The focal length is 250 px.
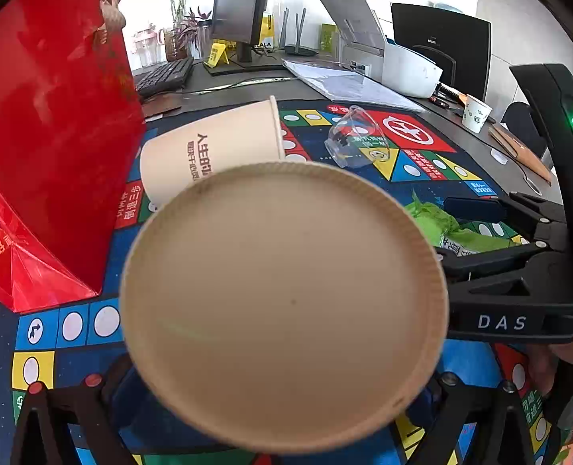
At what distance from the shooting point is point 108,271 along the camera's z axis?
5.03 inches

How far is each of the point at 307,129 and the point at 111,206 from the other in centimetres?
21.4

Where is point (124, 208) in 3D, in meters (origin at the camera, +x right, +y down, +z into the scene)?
(-0.130, -0.022, 0.167)

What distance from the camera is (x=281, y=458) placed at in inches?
2.79

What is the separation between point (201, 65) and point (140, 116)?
553 mm

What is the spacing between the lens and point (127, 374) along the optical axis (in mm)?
61

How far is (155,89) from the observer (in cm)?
38.1

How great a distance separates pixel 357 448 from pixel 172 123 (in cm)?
36.3

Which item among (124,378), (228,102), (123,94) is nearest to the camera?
(124,378)

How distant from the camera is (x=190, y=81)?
45.8 centimetres

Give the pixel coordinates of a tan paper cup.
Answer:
[284, 303]

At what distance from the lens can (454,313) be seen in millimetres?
80

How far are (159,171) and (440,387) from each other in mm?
169

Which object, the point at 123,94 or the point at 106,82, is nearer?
the point at 106,82

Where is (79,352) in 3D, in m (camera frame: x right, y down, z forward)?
(-0.118, 0.065, 0.089)

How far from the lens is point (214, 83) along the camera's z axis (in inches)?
16.62

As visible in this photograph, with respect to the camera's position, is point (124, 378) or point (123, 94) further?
point (123, 94)

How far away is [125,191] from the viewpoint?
182mm
